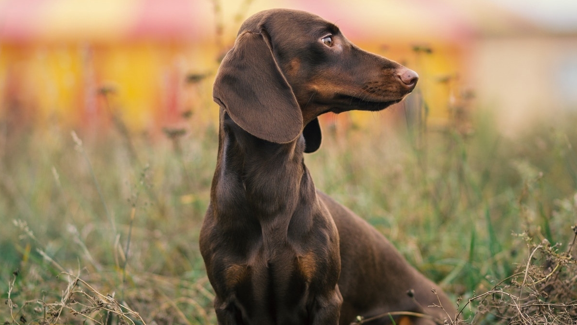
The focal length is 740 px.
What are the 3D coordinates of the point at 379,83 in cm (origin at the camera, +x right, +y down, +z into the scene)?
(32, -27, 259)

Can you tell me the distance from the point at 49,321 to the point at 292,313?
907 mm

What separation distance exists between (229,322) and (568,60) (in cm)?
1795

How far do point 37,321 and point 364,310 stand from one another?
1241mm

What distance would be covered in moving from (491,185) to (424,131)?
1232 millimetres

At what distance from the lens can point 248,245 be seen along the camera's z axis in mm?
2500

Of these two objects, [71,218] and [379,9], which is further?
[379,9]

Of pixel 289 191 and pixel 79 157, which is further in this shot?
pixel 79 157

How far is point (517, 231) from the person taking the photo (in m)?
3.77

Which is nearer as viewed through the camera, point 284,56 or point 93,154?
point 284,56

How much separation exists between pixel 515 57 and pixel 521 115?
7.00 metres

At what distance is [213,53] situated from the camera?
8591mm

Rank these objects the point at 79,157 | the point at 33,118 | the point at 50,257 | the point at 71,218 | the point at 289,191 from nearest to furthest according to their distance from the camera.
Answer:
the point at 289,191 < the point at 50,257 < the point at 71,218 < the point at 79,157 < the point at 33,118

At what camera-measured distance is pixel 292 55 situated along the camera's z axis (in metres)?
2.61

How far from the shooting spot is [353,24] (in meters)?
11.5

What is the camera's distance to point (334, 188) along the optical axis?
14.2ft

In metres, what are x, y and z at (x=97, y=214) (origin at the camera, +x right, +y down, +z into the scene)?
(-1.21, 0.33, 4.75)

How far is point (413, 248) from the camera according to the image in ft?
12.3

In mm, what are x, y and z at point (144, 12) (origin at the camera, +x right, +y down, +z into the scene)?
(-2243, -2335, 11794)

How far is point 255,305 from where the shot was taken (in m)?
2.52

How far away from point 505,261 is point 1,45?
1003 cm

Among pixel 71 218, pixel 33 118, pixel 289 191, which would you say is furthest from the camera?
pixel 33 118

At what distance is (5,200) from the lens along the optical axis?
502cm
